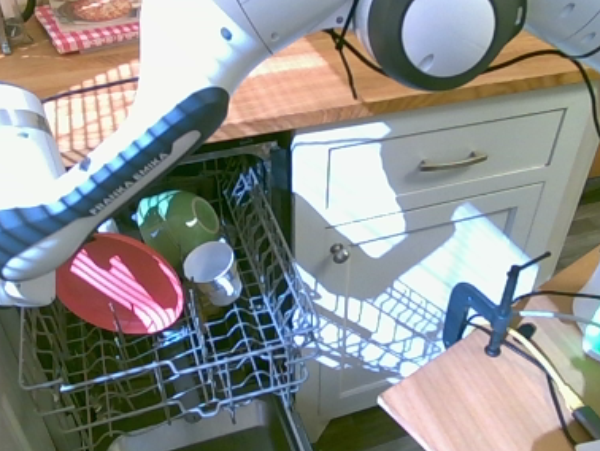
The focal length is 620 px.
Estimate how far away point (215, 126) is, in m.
0.505
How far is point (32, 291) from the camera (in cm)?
69.0
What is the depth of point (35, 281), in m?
0.697
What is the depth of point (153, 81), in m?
0.474
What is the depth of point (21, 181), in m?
0.513
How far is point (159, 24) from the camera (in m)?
0.470
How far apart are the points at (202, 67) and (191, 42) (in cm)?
2.0
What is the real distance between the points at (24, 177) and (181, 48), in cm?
17.5
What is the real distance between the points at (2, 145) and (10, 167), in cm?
2.2
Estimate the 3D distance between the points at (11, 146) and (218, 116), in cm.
17.9
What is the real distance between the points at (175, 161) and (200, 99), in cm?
6.1
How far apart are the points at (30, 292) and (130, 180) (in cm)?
26.9
